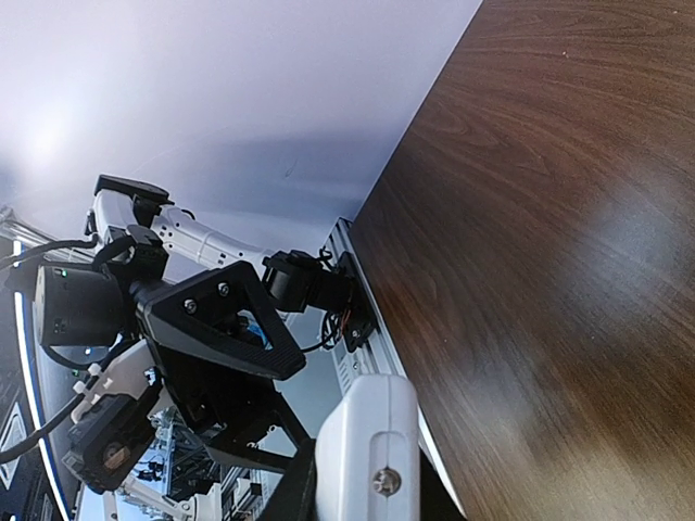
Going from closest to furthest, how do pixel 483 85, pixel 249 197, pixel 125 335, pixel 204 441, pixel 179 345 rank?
pixel 179 345
pixel 204 441
pixel 125 335
pixel 483 85
pixel 249 197

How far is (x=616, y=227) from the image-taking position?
23.7cm

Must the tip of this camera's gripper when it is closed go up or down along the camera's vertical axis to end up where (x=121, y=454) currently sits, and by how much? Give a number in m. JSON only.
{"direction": "down", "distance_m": 0.047}

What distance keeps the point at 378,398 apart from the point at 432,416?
0.322m

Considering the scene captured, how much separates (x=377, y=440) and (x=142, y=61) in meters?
0.688

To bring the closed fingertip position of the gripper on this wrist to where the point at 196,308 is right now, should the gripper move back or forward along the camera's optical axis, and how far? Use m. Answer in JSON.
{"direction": "forward", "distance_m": 0.078}

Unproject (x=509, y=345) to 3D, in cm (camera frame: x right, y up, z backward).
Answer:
(14.0, -7.8, -30.2)

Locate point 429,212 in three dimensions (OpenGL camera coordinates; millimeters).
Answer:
(103, 62, -486)

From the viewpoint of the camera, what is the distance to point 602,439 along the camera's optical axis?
0.635ft

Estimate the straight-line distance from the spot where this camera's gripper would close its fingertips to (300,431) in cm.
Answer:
13.1

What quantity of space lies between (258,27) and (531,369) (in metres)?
0.620

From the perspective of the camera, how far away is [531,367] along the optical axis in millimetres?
272

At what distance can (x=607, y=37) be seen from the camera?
27.1 centimetres

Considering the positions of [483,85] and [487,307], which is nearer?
[487,307]

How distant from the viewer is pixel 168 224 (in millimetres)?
488

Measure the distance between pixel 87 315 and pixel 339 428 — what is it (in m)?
0.215

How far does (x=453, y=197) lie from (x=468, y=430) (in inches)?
10.88

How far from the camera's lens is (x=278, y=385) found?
30.28 inches

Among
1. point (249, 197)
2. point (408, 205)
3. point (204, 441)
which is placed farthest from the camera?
point (249, 197)

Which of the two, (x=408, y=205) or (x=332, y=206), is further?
(x=332, y=206)

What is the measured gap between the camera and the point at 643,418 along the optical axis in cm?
17.3

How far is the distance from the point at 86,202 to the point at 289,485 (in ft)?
2.596

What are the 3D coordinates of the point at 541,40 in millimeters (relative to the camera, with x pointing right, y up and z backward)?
(237, 273, -366)

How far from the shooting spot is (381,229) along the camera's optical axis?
59.2 centimetres

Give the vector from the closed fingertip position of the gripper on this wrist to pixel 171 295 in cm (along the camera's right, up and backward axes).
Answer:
(-9.0, 3.6, -7.2)

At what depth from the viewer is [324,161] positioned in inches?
26.73

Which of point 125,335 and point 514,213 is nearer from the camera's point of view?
point 125,335
